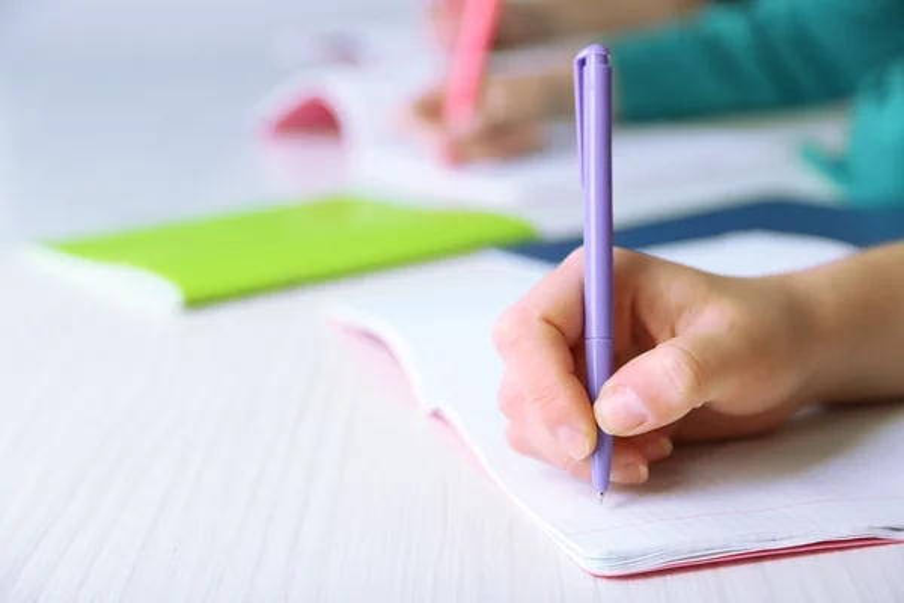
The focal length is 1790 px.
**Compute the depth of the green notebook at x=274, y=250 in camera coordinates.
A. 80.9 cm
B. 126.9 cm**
A.

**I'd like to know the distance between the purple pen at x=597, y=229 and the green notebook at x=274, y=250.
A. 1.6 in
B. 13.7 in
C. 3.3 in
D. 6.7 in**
B.

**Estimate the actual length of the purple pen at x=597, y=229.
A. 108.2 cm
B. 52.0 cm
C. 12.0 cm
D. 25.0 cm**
C.

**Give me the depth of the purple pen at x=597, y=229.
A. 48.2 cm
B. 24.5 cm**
A.

